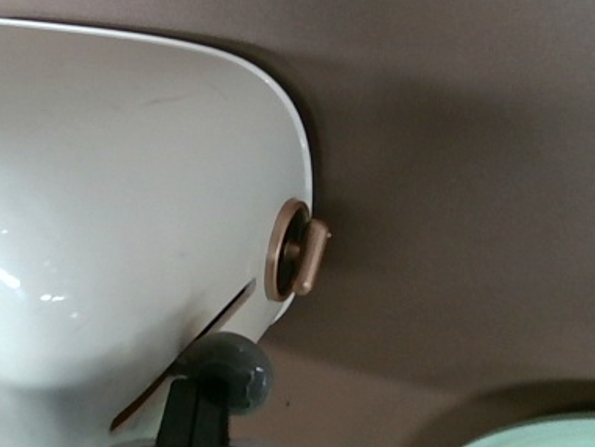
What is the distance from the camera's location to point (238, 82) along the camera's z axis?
0.723ft

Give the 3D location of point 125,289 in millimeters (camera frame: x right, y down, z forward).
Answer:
(-41, 16, 140)

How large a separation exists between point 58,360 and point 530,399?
210mm

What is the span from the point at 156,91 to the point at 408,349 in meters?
0.16

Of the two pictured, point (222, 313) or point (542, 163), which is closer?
point (222, 313)

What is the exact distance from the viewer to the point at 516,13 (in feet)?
0.70

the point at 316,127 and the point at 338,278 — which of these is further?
the point at 338,278

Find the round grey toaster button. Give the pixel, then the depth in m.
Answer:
(233, 371), 0.151 m

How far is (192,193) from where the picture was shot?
0.557 ft

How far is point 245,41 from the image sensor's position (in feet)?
0.82

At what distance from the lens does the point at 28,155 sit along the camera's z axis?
0.14 meters

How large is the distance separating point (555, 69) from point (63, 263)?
7.03 inches

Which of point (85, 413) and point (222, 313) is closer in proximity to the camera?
point (85, 413)

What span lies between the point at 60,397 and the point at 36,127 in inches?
2.59

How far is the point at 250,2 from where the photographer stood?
0.798 ft

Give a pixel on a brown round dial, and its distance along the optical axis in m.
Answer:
(295,253), 0.226 m

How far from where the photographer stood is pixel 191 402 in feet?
0.46

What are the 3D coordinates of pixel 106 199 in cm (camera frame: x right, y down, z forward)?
(-4.6, -0.6, 14.3)

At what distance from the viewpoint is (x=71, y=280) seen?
130mm
